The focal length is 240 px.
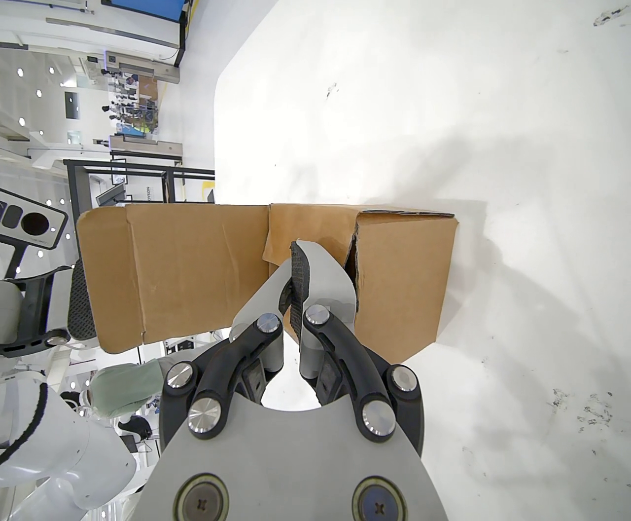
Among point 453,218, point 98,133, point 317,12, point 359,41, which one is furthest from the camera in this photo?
point 98,133

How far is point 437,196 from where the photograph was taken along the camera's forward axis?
140 millimetres

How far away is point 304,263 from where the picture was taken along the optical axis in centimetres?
10.6

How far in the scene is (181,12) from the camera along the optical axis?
3003 millimetres

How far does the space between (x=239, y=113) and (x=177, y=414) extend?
428 mm

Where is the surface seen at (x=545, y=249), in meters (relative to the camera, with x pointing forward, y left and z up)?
(0.099, -0.115, 0.002)

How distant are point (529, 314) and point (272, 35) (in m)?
0.370

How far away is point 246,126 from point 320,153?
19.5 cm

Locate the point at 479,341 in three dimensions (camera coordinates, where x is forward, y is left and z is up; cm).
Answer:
(12.7, -10.3, -4.9)

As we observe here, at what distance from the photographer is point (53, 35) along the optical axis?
8.590 feet

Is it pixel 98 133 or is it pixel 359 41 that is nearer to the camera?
pixel 359 41

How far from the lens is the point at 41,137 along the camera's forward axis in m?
3.639

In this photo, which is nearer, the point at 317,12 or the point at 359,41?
the point at 359,41

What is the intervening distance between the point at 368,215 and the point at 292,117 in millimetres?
211

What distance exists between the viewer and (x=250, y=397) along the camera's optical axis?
0.074 meters

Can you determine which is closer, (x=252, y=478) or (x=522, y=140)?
(x=252, y=478)

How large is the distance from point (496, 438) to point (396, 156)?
182 millimetres

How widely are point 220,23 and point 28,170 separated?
4.239 metres

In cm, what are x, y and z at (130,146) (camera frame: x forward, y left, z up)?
(345.6, 243.2, 158.1)

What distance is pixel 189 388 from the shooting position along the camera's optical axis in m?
0.067

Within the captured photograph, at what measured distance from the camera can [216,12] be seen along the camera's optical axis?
214.0cm

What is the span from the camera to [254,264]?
0.154 metres

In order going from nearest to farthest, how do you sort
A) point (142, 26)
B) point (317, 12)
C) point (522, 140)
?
point (522, 140) < point (317, 12) < point (142, 26)
